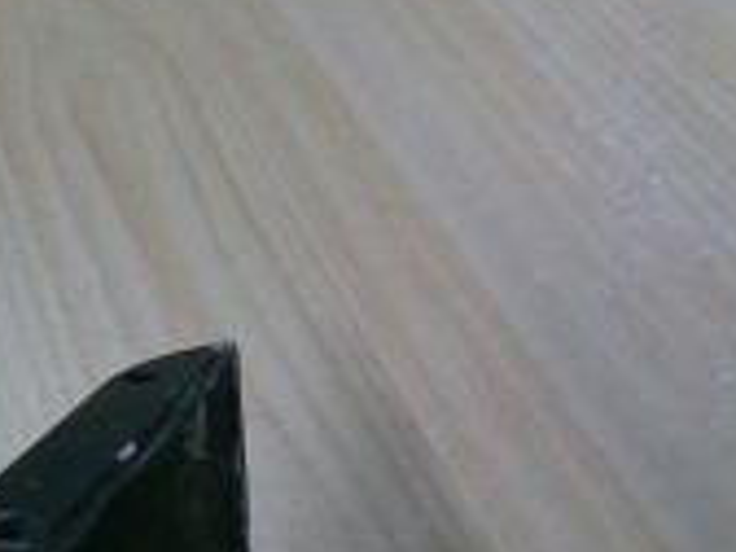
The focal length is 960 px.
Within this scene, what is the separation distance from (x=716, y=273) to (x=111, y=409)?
0.083m

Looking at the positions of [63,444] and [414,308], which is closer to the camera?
[63,444]

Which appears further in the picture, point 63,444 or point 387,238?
point 387,238

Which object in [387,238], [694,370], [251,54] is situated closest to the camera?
[694,370]

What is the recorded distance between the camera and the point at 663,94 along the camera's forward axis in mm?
143

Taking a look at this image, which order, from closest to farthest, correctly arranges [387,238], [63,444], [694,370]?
[63,444]
[694,370]
[387,238]

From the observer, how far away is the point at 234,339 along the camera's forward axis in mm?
140

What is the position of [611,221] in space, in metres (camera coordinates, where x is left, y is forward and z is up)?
(-0.035, 0.134, 0.008)

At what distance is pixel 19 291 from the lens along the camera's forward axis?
0.504ft

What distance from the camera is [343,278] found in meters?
0.141

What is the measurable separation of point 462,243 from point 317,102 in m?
0.037

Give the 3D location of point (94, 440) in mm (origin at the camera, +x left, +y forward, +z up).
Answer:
(21, 77, -13)

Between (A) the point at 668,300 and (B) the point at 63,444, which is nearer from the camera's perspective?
(B) the point at 63,444

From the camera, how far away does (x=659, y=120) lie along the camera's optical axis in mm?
141

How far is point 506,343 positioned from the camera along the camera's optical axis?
12.9cm

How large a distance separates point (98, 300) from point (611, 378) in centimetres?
7.7

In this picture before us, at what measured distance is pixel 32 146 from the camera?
168 mm

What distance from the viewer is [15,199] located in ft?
0.536

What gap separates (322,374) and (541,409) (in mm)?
31

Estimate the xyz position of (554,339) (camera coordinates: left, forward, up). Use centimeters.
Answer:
(-2.6, 12.8, -0.9)

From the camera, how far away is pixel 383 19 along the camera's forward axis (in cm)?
16.5

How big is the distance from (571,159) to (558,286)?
22 mm
